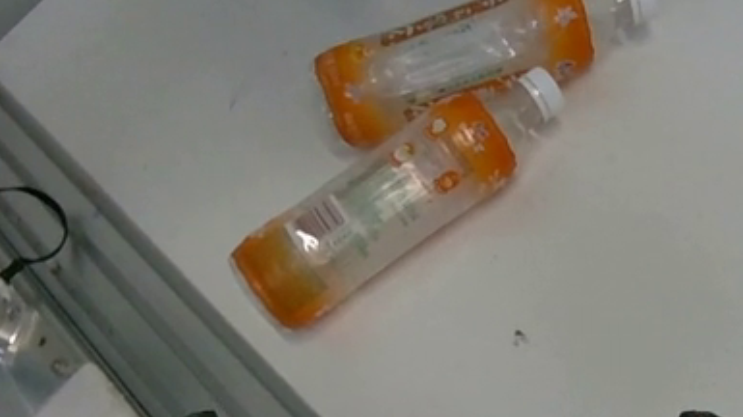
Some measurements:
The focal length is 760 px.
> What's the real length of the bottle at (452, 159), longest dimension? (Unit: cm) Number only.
22
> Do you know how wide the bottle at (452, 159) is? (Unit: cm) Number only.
6
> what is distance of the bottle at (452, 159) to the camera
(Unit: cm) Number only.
44
